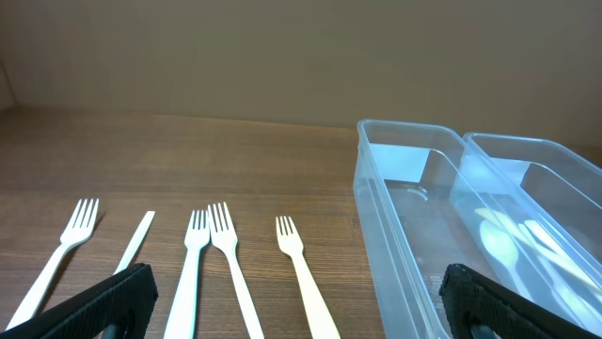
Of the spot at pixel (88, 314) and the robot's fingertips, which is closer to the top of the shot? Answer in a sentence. The robot's fingertips are closer to the top edge than the spot at pixel (88, 314).
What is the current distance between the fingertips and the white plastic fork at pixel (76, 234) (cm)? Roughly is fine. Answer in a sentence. From the end effector fingertips to the white plastic fork at pixel (76, 234) it is 33 cm.
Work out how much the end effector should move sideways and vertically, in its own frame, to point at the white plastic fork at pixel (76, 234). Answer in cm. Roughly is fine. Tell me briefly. Move 24 cm to the left and 13 cm down.
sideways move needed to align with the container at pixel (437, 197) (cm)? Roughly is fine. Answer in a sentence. Compared with the fingertips, the container at pixel (437, 197) sits off to the side by 20 cm to the right.
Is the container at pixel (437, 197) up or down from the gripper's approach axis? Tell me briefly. Go down.
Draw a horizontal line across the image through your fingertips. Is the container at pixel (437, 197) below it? No.
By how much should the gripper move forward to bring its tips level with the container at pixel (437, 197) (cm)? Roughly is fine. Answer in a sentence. The forward offset of the container at pixel (437, 197) from the gripper's fingertips along the gripper's pointing direction is 31 cm.
